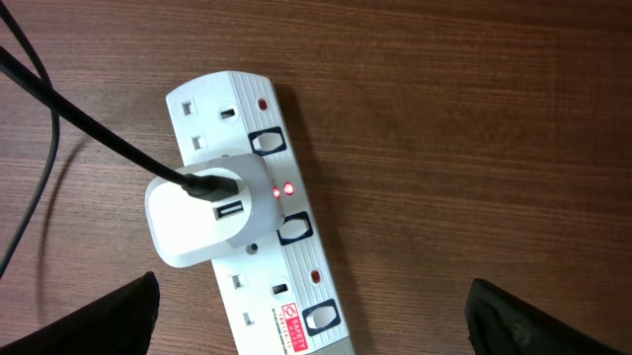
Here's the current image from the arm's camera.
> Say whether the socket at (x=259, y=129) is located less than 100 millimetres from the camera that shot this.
No
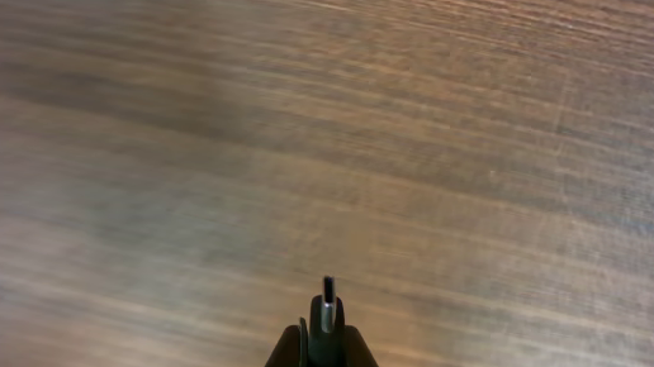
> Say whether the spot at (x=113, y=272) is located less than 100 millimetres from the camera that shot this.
No
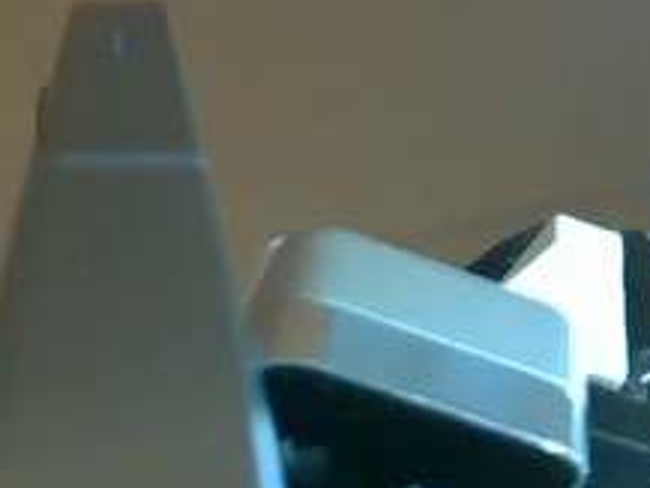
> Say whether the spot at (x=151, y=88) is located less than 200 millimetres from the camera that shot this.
Yes
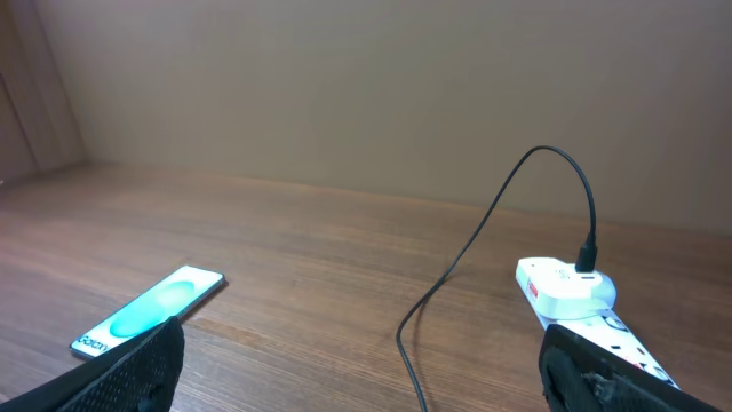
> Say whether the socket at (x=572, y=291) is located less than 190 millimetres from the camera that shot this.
No
